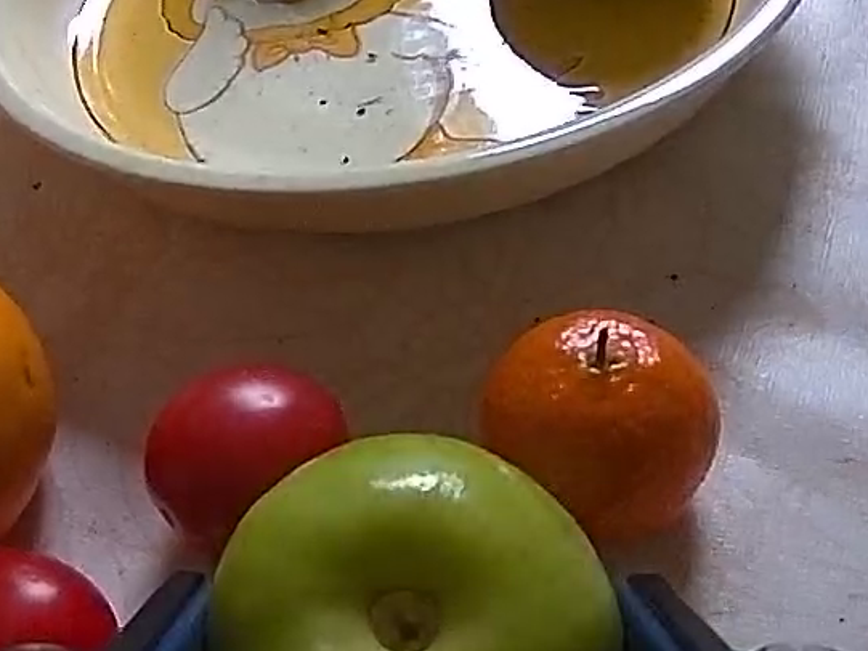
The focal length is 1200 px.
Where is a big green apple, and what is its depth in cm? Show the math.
Position in the image: (411, 621)
Opposite edges: (209, 638), (621, 638)
Span in pixels = 621 − 209 = 412 px
True span ≈ 4.4 cm
Distance from the camera = focal length × true span / span in pixels = 1200 × 4.4 / 412 = 12.8 cm
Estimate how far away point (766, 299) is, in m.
0.22
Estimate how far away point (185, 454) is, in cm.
18.8
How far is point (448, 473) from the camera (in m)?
0.13
